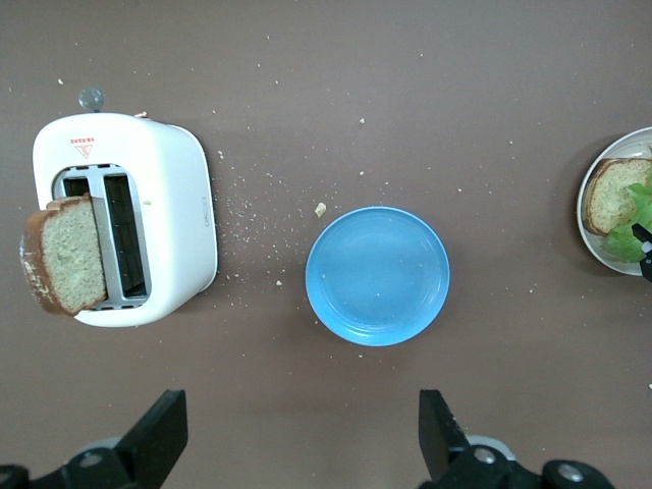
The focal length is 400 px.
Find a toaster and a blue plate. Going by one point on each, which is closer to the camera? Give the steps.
Toaster: pixel (141, 168), depth ≈ 38.6 cm
Blue plate: pixel (377, 269), depth ≈ 55.7 cm
Depths: 38.6 < 55.7
Closer to the camera: toaster
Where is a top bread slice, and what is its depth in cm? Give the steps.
Location: (59, 243)
Edges: (52, 202), (69, 315)
Apparent size = √((69 - 52)² + (315 - 202)²) = 114 px
Physical size ≈ 10.4 cm
Depth = focal length · physical size / apparent size = 400 · 10.4 / 114 = 36.5 cm
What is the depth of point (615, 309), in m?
0.568
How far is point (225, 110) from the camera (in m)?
0.529
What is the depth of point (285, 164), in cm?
54.1
